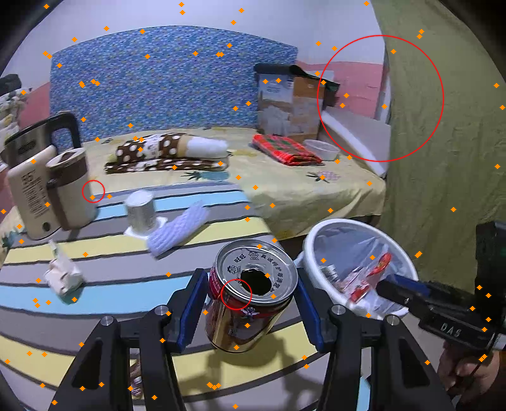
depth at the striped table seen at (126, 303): 185 millimeters
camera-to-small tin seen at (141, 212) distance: 258 millimeters
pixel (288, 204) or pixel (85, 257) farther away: Pixel (288, 204)
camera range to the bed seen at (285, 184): 689 millimeters
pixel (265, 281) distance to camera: 104 millimeters
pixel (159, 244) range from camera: 246 millimeters
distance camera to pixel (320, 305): 79 millimeters
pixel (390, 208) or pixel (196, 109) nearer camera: Pixel (390, 208)
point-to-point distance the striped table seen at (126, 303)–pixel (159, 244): 95 millimeters
